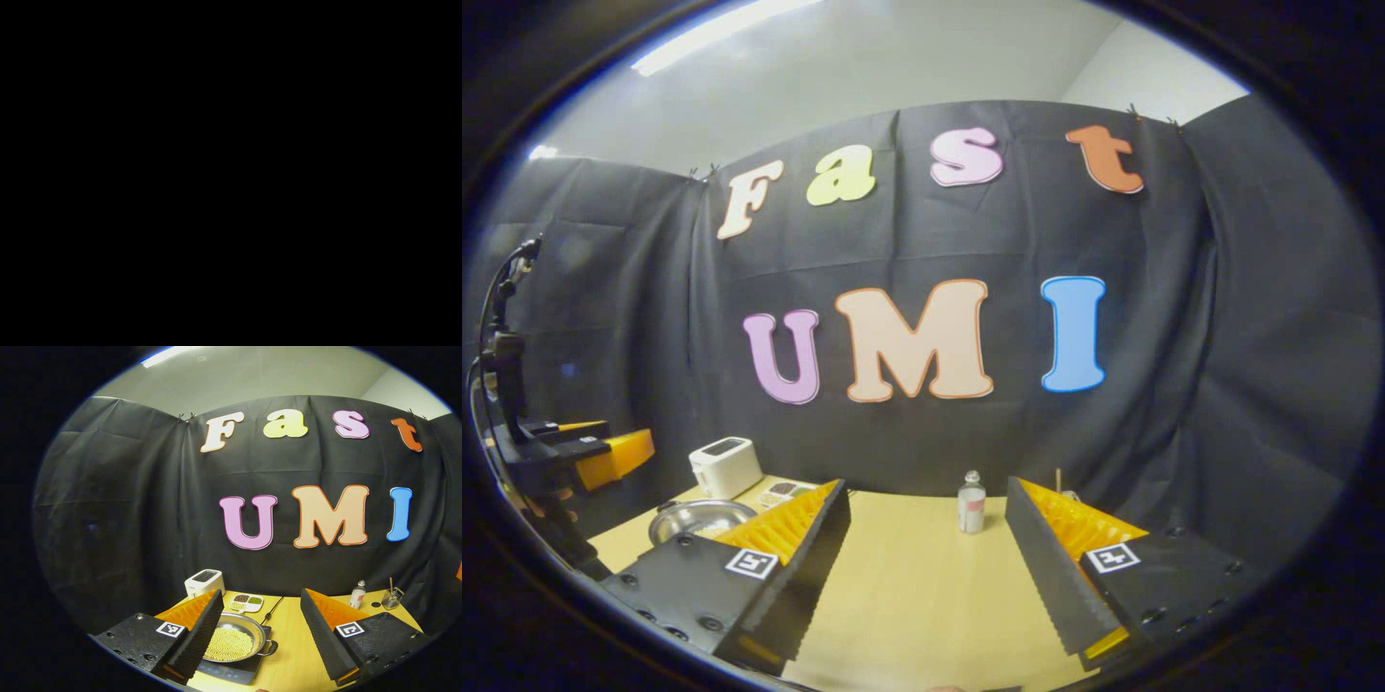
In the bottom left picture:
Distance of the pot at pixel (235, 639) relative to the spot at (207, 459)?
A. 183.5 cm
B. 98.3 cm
B. 98.3 cm
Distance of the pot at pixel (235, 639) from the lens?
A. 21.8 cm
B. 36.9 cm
B. 36.9 cm
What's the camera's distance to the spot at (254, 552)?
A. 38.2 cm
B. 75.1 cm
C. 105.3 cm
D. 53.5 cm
B. 75.1 cm
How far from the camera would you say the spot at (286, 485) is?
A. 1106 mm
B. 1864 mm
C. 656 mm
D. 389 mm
C. 656 mm
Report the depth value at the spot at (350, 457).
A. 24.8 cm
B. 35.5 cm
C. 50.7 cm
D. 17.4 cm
C. 50.7 cm
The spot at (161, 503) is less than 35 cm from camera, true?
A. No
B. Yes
A. No
